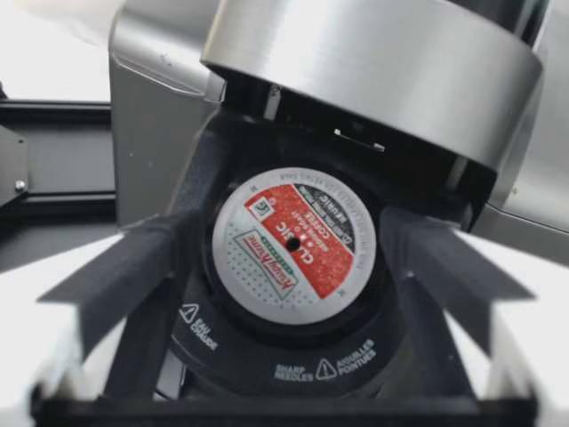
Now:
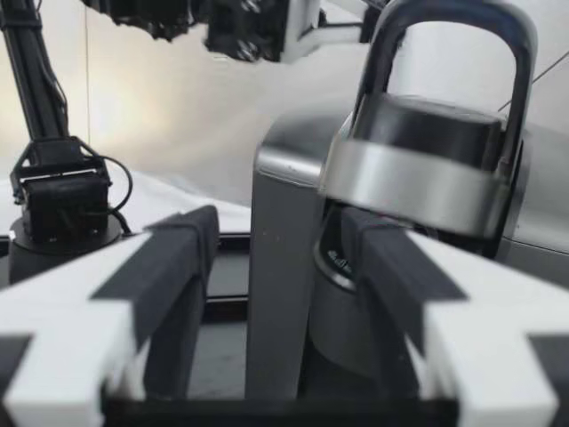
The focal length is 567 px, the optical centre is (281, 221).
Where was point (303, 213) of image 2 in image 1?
[186, 133]
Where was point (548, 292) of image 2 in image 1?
on the gripper
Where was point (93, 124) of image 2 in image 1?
out of view
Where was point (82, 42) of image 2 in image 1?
out of view
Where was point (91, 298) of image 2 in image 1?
on the gripper
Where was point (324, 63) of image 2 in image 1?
out of view
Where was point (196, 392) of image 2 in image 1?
hidden
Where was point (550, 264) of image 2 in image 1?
[552, 248]
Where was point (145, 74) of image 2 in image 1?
out of view
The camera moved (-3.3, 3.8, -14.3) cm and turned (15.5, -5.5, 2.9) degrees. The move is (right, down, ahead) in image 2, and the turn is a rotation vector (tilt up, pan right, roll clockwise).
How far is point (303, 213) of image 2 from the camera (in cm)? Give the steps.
In image 1: (186, 133)
Lens distortion: small
With the camera's turn undone = (186, 133) rotated by (-15.5, 5.5, -2.9) degrees = (241, 291)
Parallax in y = 291 − 213 = 78 px
Pixels from centre = 291 − 221 = 70 px
Depth = (focal length × move down − pixels from centre × move ahead) / parallax = (567 × 3.8 − 70 × (-14.3)) / 78 = (2154.6 − (-1001)) / 78 = 3155.6 / 78 = 40.5 cm
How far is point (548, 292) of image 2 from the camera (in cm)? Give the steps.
In image 1: it moves with the camera, so can't triangulate
Depth ≈ 7.3 cm
